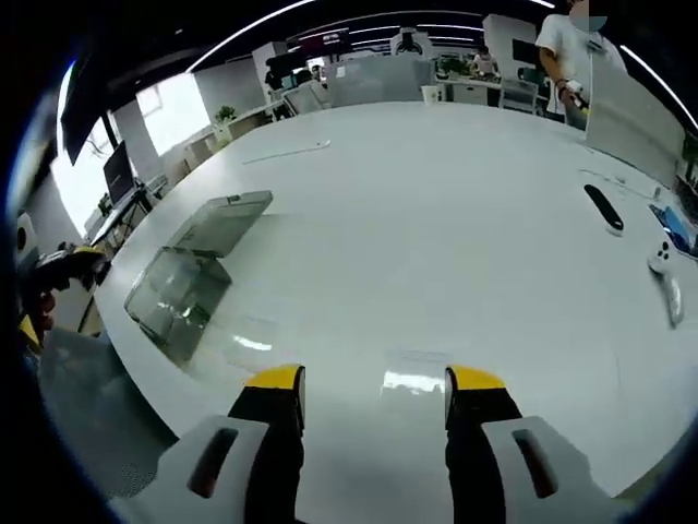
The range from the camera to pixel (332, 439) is 12.4 centimetres.
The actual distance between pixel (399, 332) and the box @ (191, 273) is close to 24.8 centimetres.
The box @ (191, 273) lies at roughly 22.3 centimetres from the camera.
